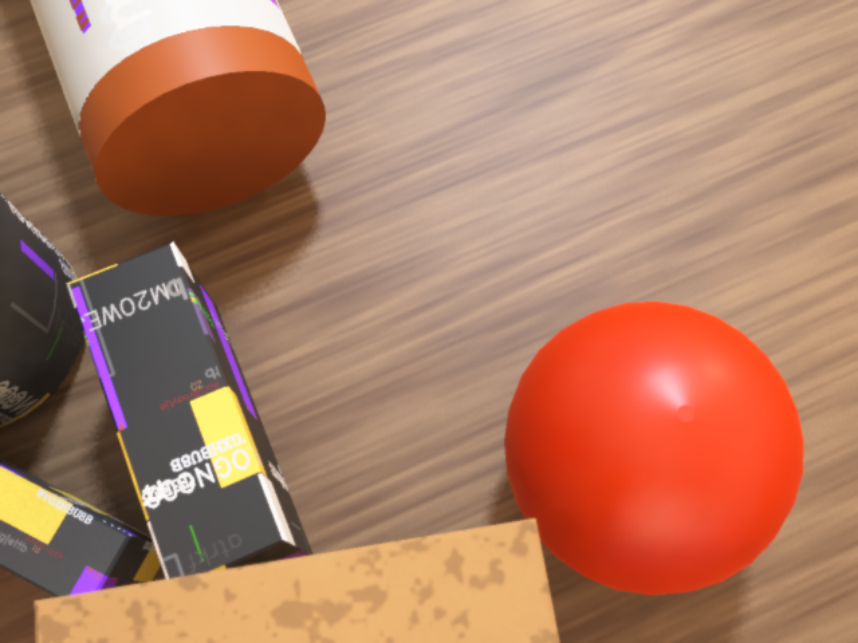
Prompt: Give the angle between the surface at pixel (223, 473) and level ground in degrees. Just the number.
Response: 0

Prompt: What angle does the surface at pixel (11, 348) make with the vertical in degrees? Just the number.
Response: 0

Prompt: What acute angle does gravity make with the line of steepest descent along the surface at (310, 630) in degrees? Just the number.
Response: 90

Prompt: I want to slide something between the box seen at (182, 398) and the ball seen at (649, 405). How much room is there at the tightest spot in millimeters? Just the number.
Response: 55

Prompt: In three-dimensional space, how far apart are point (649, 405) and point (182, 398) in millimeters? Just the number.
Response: 109

